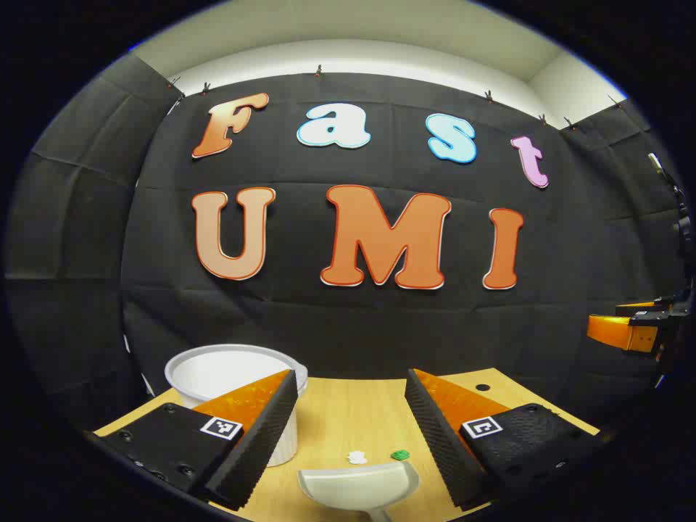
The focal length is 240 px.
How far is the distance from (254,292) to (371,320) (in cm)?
35.0

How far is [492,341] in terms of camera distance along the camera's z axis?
0.588 metres

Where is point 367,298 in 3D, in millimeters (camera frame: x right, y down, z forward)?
(52, 116, 622)

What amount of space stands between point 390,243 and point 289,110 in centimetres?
64.6

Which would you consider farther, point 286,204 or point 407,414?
point 286,204

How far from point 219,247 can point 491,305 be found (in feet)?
2.795

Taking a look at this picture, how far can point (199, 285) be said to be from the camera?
63.8cm

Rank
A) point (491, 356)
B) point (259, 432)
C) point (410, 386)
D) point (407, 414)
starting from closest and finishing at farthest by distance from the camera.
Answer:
point (259, 432) → point (410, 386) → point (407, 414) → point (491, 356)

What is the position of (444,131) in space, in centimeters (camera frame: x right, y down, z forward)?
(32.1, -49.0, 61.1)

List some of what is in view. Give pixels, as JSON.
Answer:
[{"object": "white garbage bin", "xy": [233, 376]}, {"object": "pale grey dustpan", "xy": [359, 486]}]

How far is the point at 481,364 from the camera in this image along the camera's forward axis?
1.933 feet

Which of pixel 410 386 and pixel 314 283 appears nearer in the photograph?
pixel 410 386

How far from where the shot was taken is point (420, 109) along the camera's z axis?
2.037 feet

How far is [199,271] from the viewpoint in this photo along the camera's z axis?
0.639 metres

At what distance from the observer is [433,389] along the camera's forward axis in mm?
105

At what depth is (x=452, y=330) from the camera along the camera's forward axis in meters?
0.601

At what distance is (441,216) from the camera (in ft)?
1.994

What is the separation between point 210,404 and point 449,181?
0.738 metres
